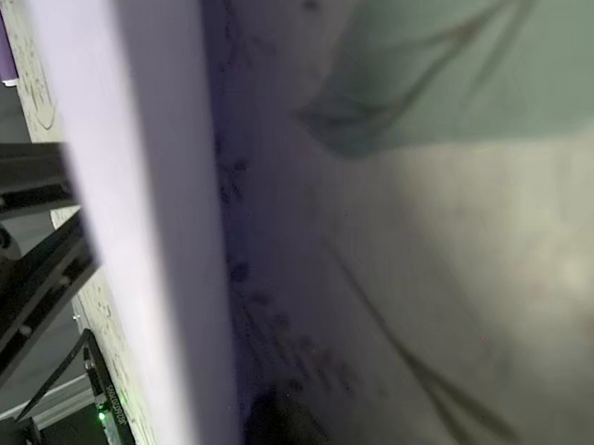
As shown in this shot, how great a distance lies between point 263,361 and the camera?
0.084m

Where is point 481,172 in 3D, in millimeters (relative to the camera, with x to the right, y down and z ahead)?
(15, -4, 42)

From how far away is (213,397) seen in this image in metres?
0.060

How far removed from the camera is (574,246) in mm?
39

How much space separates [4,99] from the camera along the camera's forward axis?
53.4 centimetres

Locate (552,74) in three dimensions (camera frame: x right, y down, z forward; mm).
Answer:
(18, -10, 36)

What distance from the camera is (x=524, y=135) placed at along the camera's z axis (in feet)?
0.127

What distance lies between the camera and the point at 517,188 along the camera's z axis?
1.58 inches

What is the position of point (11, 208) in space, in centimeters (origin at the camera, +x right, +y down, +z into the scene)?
(-5.6, -0.2, 8.7)

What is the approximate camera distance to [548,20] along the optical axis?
0.035 m

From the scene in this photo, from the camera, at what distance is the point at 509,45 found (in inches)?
1.46

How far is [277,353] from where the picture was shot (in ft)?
0.258
